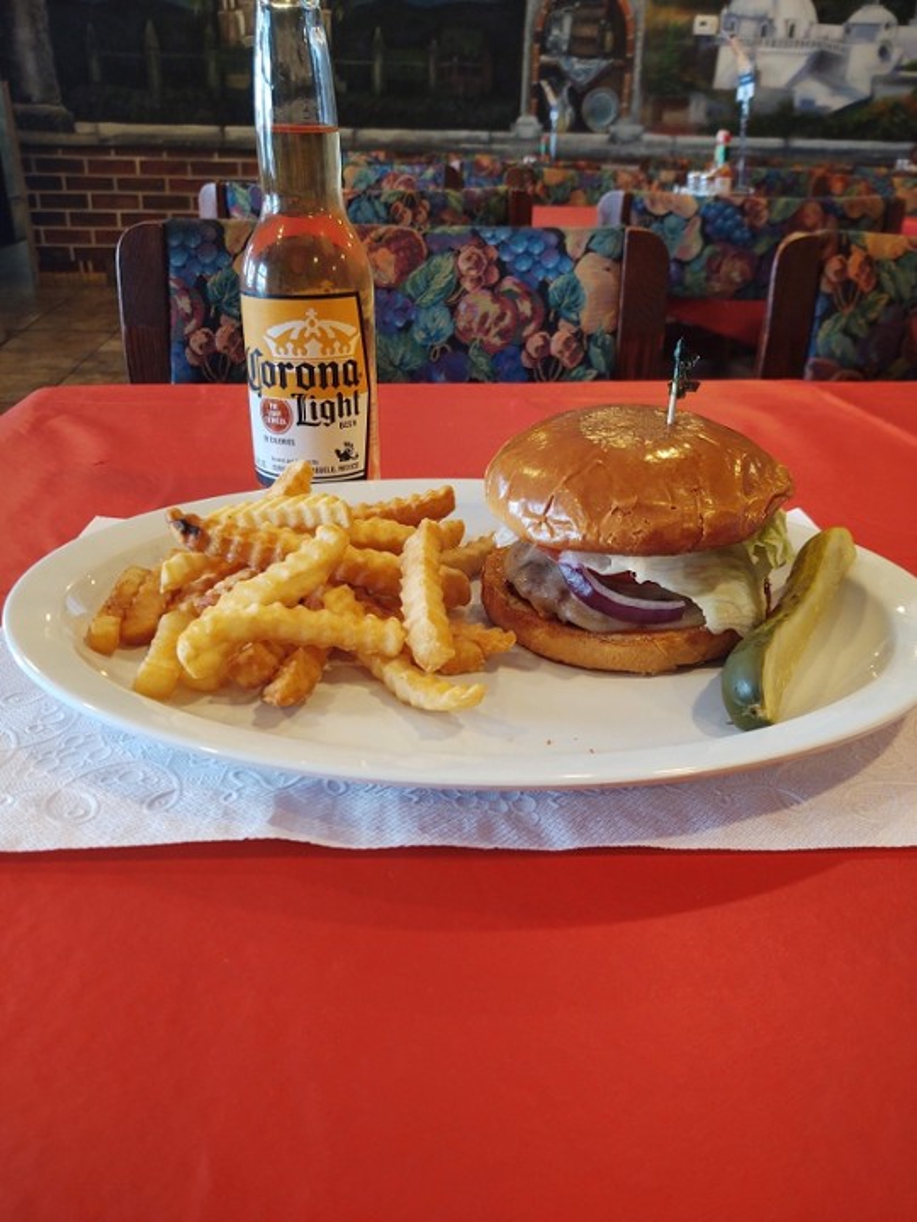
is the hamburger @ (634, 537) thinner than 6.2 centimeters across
No
